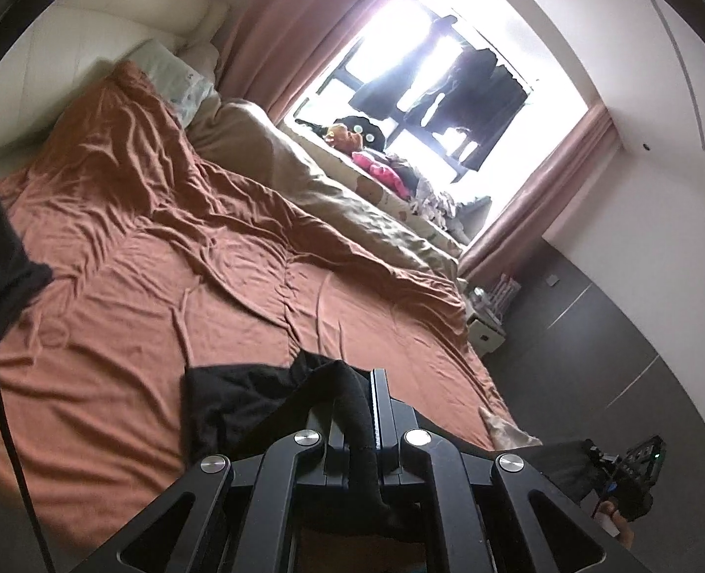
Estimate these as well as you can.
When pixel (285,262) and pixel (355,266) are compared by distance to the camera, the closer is pixel (285,262).
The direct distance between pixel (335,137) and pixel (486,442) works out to 188.6 cm.
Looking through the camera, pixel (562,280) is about 177.2 cm away.
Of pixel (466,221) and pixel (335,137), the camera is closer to pixel (335,137).
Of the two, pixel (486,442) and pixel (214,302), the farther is pixel (486,442).
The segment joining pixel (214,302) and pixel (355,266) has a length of 56.8 cm.
